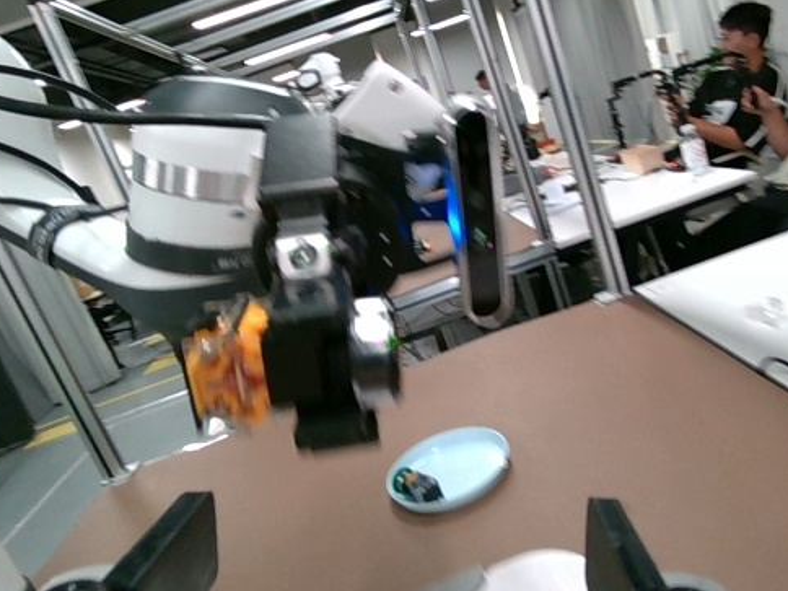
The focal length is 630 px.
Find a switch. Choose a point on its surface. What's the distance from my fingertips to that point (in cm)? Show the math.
Where the fingertips would meet: pixel (406, 510), depth: about 16.4 cm
Switch: pixel (233, 363), depth: about 25.8 cm
Forward = object depth - fingertip depth = 25.8 - 16.4 = 9.4 cm
Right of the fingertips: about -7.7 cm
Down from the fingertips: about -2.6 cm
Distance = sqrt(forward^2 + right^2 + down^2) = sqrt(9.4^2 + (-7.7)^2 + (-2.6)^2) = 12.4 cm
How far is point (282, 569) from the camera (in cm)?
84.4
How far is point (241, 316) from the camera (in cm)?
26.5
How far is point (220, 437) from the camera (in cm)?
137.3
